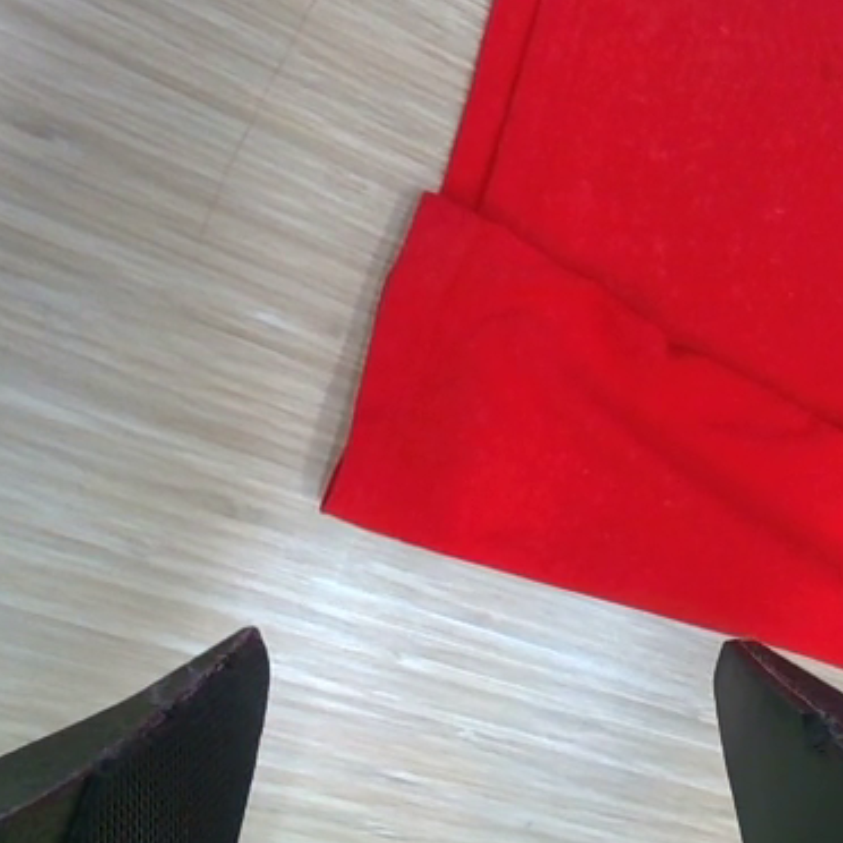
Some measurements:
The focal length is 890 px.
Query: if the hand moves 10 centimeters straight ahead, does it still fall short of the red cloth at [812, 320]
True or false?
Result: True
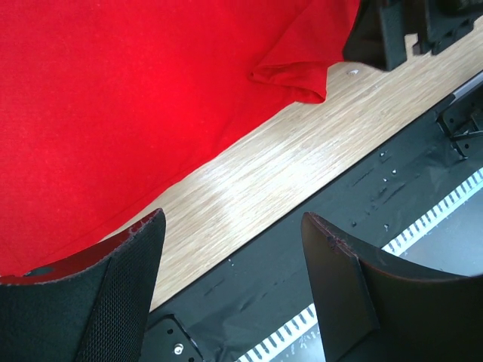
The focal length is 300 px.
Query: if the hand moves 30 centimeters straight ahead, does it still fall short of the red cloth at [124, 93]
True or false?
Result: False
